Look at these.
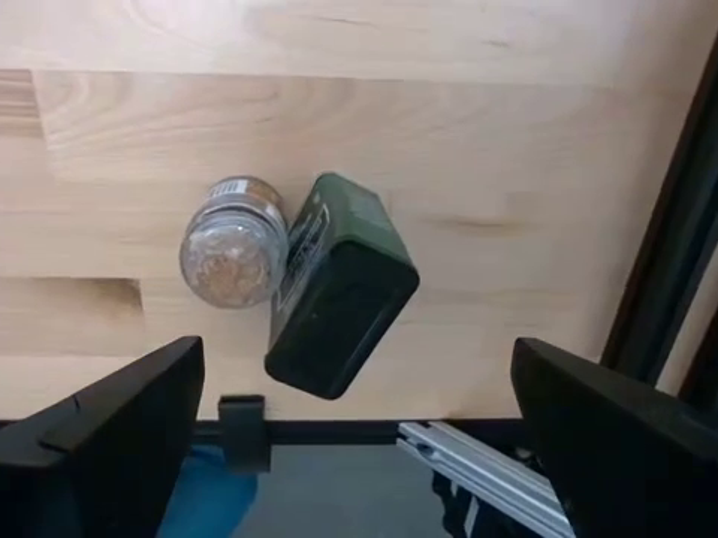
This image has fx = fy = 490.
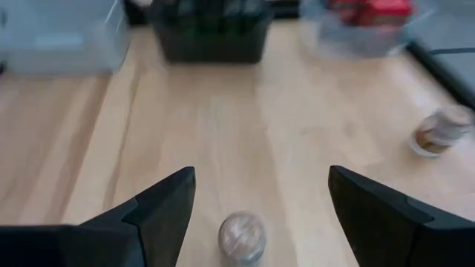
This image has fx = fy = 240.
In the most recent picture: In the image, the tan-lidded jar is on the right.
